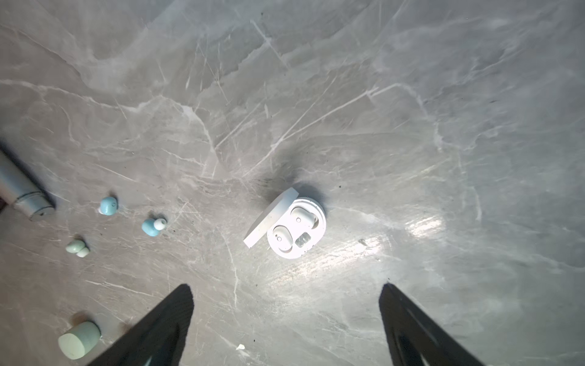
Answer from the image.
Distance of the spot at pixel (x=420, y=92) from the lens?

Approx. 15.5 cm.

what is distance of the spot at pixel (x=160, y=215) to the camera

Approx. 24.2 cm.

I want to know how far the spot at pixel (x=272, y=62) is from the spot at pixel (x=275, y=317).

Approx. 24.4 cm.

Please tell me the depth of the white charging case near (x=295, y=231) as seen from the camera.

Approx. 17.7 cm.

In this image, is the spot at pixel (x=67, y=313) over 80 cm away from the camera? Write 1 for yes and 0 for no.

0

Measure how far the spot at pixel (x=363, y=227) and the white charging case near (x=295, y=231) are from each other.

Approx. 6.2 cm.

